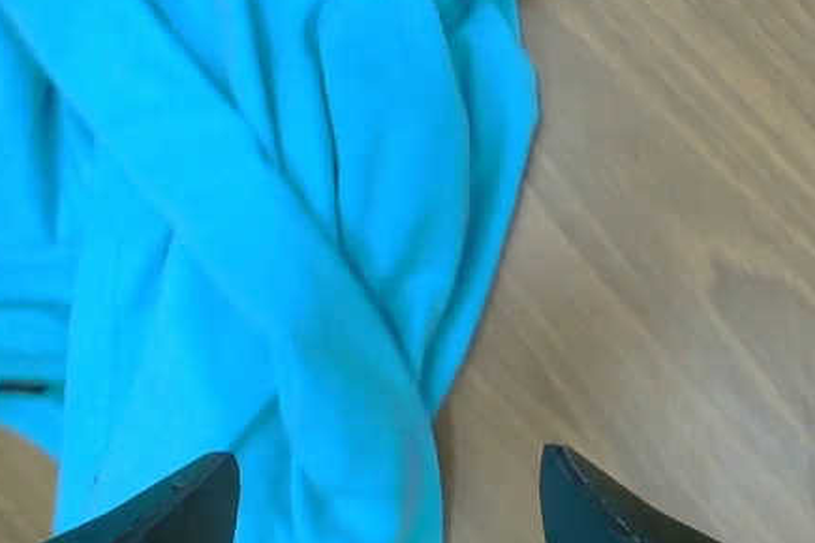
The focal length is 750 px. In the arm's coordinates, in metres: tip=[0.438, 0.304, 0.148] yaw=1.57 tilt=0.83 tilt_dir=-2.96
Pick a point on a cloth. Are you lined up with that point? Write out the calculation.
Cloth: at (194, 162)
Going straight down, the gripper lands at: (464, 402)
Offset right in the picture ≈ -0.076 m
Offset up in the picture ≈ 0.078 m
Picture right, in the arm's axes = (cos(yaw), sin(yaw)) = (cos(1.57), sin(1.57)) = (0.001, 1.000)
Picture up, in the arm's axes = (-sin(yaw), cos(yaw)) = (-1.000, 0.001)
Move = offset right * picture right + offset up * picture up = -0.076 * (0.001, 1.000) + 0.078 * (-1.000, 0.001) = (-0.078, -0.076) m
Target = tip + move = (0.438, 0.304) + (-0.078, -0.076) = (0.360, 0.228) m
Length of the move = sqrt((-0.078)^2 + (-0.076)^2) = 0.109 m
Lined up (within 0.02 m)? 0.109 >= 0.02, so no
